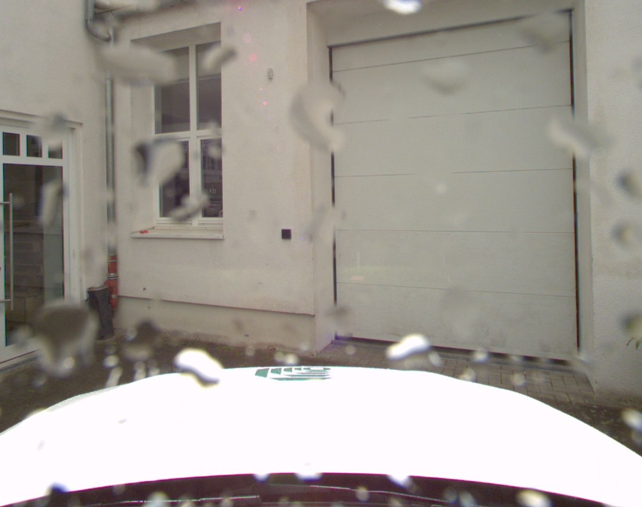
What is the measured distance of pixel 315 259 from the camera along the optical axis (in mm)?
4961

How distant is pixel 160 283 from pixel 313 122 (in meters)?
2.69

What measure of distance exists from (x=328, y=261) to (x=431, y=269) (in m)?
1.14

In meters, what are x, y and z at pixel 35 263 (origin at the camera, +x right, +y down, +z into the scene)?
(-4.01, 0.15, 6.30)

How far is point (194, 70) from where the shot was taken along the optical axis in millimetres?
5557

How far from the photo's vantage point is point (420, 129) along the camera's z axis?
5.00 metres

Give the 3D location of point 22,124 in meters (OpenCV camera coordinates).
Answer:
(-3.24, -1.37, 4.68)

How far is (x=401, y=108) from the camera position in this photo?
507 centimetres

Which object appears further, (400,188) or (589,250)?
(400,188)

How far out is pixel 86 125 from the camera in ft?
17.6

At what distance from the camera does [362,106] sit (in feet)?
17.2

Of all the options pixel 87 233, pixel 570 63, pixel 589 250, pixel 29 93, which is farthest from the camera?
pixel 87 233

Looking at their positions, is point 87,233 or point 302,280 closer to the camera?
point 302,280

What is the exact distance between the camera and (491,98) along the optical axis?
4787 millimetres

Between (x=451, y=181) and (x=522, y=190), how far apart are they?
2.23 ft

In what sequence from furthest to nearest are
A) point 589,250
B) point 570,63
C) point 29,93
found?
1. point 29,93
2. point 570,63
3. point 589,250

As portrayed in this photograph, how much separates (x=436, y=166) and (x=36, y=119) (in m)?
4.44

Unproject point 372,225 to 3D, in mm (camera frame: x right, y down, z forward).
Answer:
(584, -332, 5375)

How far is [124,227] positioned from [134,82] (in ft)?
5.99

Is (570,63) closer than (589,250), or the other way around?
(589,250)

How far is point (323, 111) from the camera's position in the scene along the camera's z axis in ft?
17.1

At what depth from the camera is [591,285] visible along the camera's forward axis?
13.3 ft

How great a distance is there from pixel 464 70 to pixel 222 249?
3.26 m
